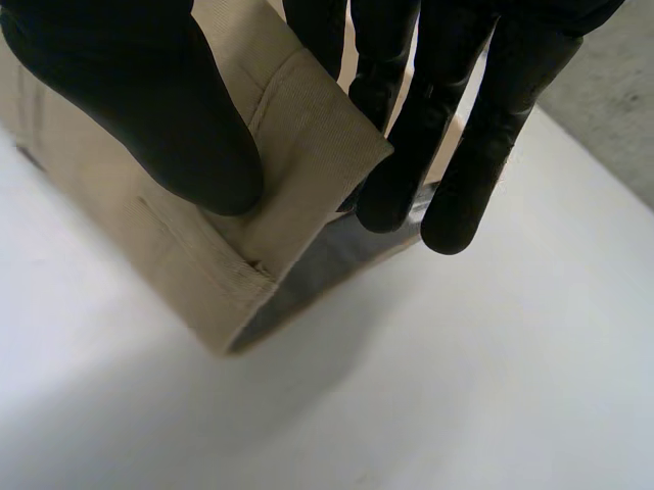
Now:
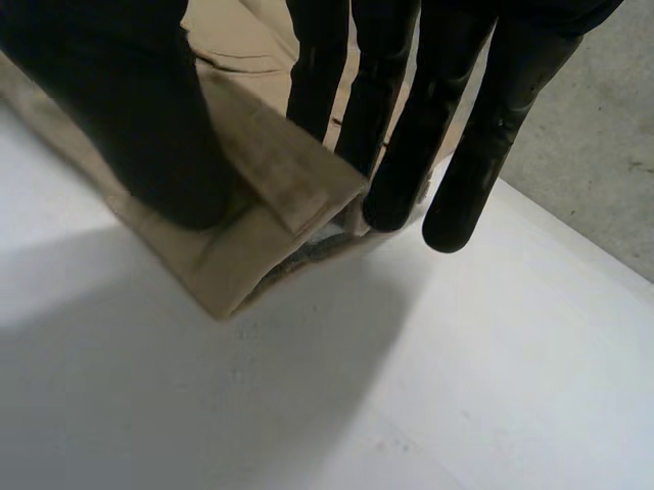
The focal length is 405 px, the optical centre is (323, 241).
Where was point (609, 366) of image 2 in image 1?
[628, 443]
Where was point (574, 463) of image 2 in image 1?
out of view
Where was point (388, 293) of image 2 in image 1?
[415, 354]
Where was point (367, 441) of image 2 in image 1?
[355, 473]
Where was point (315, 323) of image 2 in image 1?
[345, 380]
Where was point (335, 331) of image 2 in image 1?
[359, 388]
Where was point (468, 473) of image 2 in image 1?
out of view
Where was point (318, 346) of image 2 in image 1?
[342, 400]
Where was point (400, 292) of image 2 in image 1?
[427, 353]
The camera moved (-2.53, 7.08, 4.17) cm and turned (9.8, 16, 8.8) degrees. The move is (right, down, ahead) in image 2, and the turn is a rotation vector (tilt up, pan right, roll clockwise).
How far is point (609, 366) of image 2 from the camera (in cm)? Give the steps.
Same point in image 1: (628, 443)
Lens distortion: small
With the camera's turn undone = (628, 443) rotated by (-9.8, -16, -8.8) degrees = (524, 456)
Disparity in y = 456 - 366 = 90 px
Pixels from centre = 456 - 241 = 215 px
Depth = (focal length * move down - pixels from centre * move ahead) / disparity = (405 * 7.08 - 215 * 4.17) / 90 = (2867.4 - 896.55) / 90 = 1970.85 / 90 = 21.9 cm
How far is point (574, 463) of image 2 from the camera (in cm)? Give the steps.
Same point in image 1: out of view, so can't triangulate
Estimated depth ≈ 14.1 cm
